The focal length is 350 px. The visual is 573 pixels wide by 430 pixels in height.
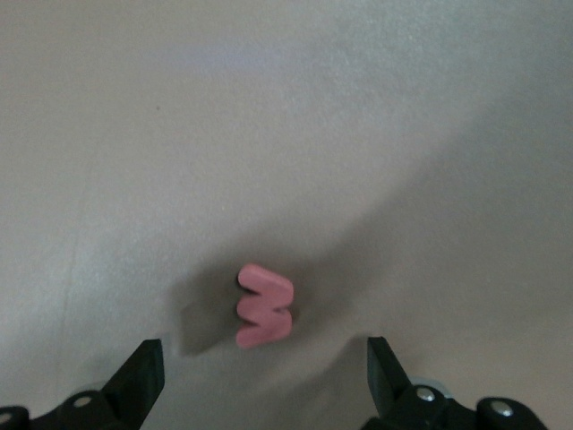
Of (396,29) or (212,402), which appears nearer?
(396,29)

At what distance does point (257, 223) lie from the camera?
0.15 metres

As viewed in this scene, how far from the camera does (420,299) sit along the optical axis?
15.4cm

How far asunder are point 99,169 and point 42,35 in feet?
0.20

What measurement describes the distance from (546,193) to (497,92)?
48mm

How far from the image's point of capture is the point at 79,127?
15.1 cm

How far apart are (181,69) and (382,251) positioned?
0.12 meters

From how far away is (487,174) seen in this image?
5.75 inches

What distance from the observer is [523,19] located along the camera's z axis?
13.8 cm

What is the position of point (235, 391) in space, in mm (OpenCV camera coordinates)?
(-25, 84, 164)

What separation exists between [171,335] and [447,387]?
0.429 feet

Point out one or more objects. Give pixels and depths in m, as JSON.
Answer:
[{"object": "pink letter", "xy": [265, 305], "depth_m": 0.149}]

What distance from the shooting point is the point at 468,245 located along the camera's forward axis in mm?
150

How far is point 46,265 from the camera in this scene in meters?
0.16

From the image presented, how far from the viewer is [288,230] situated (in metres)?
0.15

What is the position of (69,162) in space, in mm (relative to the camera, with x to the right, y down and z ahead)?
(-97, -24, 153)

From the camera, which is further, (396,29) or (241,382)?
(241,382)
